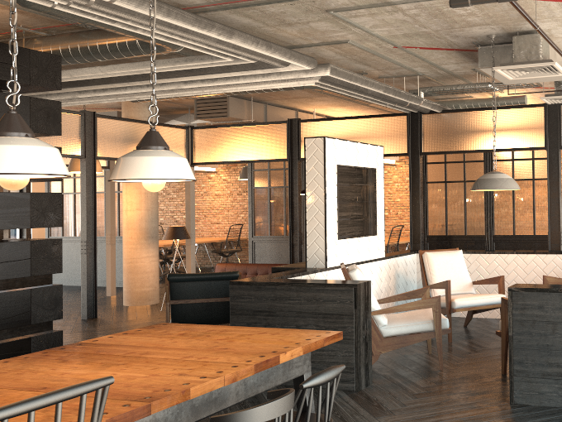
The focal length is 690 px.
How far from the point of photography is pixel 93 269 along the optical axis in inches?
400

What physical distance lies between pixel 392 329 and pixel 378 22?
2.77m

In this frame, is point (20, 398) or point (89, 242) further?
point (89, 242)

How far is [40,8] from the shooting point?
5008 mm

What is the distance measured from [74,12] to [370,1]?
2156 millimetres

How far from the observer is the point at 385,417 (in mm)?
4643

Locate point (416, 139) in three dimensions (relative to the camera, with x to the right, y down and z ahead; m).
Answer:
(1.87, -1.00, 9.51)

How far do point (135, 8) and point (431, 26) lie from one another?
110 inches

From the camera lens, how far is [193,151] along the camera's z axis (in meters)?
11.7

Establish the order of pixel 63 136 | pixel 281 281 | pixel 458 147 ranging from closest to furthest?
pixel 281 281
pixel 458 147
pixel 63 136

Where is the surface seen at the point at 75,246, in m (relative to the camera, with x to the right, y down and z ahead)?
(-3.74, 0.65, 14.57)

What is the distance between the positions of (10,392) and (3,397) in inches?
2.7

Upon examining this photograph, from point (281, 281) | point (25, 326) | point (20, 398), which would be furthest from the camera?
point (25, 326)

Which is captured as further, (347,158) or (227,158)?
(227,158)

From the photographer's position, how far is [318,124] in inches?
409

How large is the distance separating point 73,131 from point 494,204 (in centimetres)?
583

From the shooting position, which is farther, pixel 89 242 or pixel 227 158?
pixel 227 158

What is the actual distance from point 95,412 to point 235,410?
345cm

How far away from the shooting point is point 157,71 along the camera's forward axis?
22.7 ft

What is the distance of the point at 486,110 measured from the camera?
8931mm

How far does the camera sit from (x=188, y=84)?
7618 millimetres

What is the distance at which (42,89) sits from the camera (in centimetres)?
647

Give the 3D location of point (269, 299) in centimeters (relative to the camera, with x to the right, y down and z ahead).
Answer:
(-6, 72, 578)
